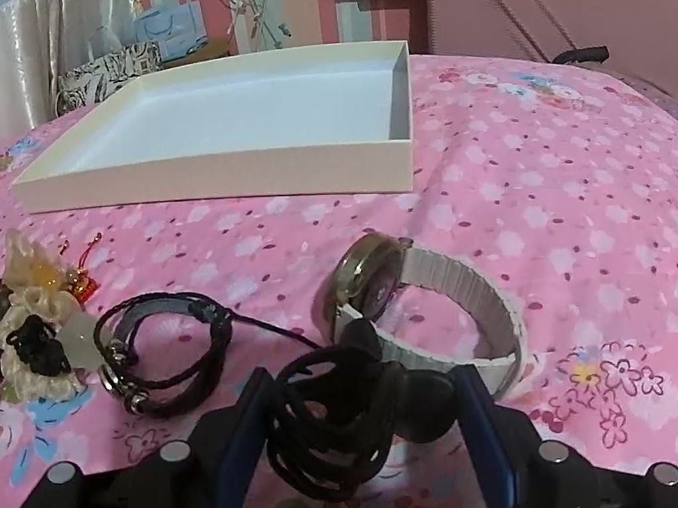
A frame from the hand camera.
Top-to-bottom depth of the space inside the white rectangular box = 31mm
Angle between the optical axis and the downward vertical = 49 degrees
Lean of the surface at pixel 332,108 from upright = 88 degrees
